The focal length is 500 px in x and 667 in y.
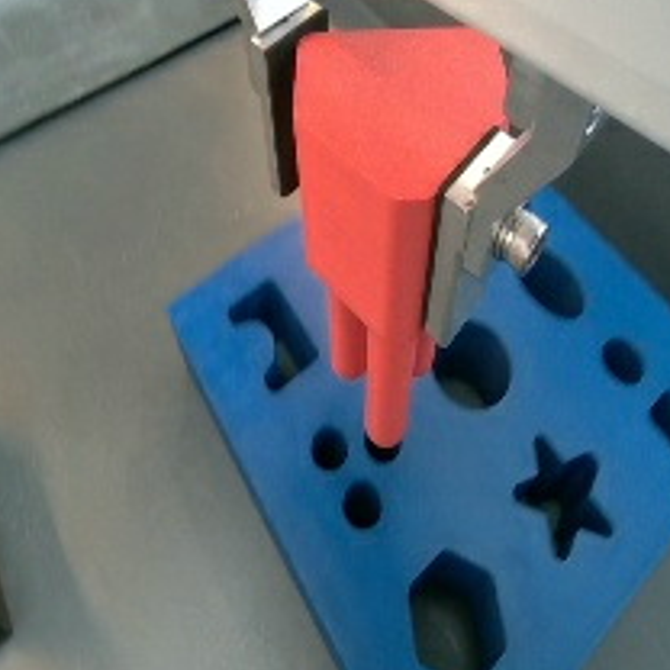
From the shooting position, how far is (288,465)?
243 millimetres

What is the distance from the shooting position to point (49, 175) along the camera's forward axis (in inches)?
15.57

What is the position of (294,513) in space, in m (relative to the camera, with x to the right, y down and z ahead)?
(-0.019, 0.062, 0.233)

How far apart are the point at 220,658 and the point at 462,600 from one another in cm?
12.5

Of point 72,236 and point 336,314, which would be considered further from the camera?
point 72,236

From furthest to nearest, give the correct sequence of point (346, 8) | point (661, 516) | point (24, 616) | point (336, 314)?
point (346, 8)
point (24, 616)
point (661, 516)
point (336, 314)

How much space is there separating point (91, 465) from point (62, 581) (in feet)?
0.16

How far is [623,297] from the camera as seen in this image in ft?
0.93

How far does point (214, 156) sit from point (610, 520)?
331mm

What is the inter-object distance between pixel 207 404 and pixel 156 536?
0.202 feet

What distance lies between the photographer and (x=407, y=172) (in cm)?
11.0

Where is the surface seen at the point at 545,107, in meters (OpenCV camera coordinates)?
(0.039, -0.031, 0.091)

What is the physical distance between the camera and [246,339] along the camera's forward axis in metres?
0.27

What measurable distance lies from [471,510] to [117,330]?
0.24m

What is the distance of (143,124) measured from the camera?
1.374 ft

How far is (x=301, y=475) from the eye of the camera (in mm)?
241

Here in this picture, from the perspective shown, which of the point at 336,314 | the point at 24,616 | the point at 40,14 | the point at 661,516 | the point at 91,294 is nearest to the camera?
the point at 336,314

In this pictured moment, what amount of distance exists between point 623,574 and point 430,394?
105 millimetres

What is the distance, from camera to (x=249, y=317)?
297mm

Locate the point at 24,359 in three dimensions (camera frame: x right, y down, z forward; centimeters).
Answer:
(-20.1, 1.2, 32.6)

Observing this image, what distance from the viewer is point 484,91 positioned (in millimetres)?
118

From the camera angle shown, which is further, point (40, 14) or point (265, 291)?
point (40, 14)

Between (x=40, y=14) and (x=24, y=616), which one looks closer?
(x=24, y=616)
